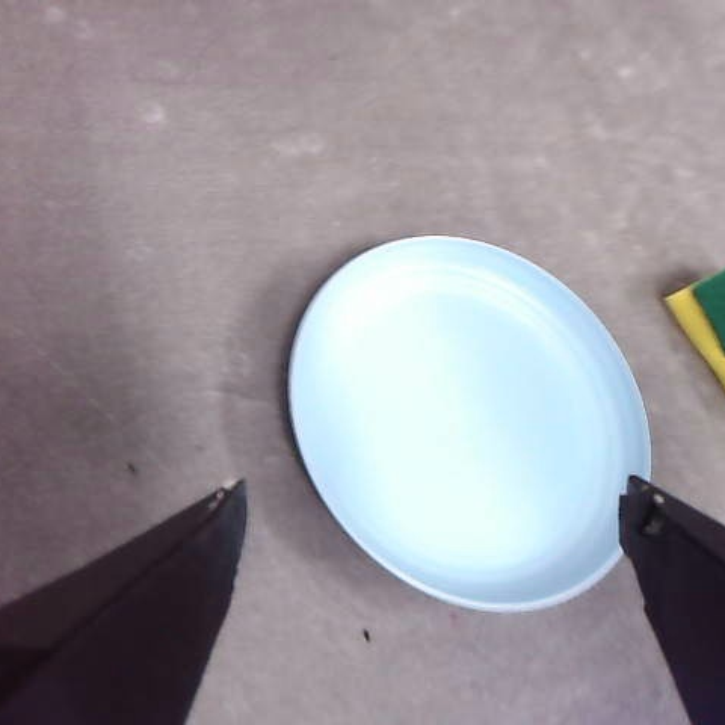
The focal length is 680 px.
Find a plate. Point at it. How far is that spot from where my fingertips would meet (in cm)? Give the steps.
Where the fingertips would meet: pixel (441, 528), depth: about 12.3 cm
Plate: pixel (470, 416), depth: about 36.7 cm
Forward = object depth - fingertip depth = 36.7 - 12.3 = 24.4 cm
Right of the fingertips: about 1.8 cm
Down from the fingertips: about -0.1 cm
Straight-line distance = sqrt(forward^2 + right^2 + down^2) = sqrt(24.4^2 + 1.8^2 + (-0.1)^2) = 24.5 cm
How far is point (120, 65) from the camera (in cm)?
38.1
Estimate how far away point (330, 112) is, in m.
0.427
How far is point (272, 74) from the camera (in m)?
0.421
